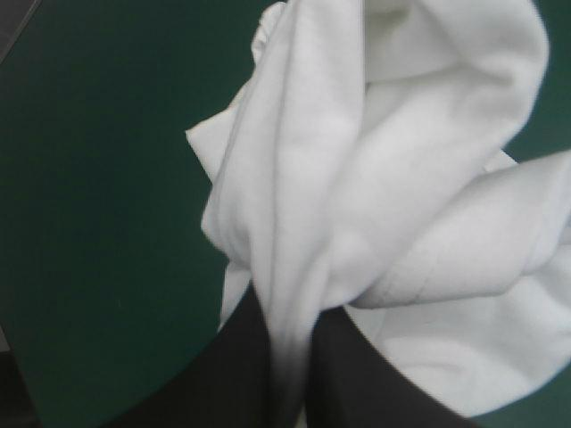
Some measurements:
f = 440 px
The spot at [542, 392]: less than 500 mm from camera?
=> yes
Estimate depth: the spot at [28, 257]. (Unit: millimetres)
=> around 440 mm
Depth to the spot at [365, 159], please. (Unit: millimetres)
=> around 108 mm
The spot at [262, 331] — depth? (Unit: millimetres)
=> around 89 mm
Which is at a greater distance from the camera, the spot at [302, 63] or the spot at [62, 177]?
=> the spot at [62, 177]
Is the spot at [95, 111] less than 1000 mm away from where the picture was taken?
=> yes
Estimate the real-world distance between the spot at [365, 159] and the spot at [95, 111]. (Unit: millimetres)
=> around 395 mm
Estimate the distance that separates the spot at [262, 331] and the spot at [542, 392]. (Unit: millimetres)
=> around 202 mm
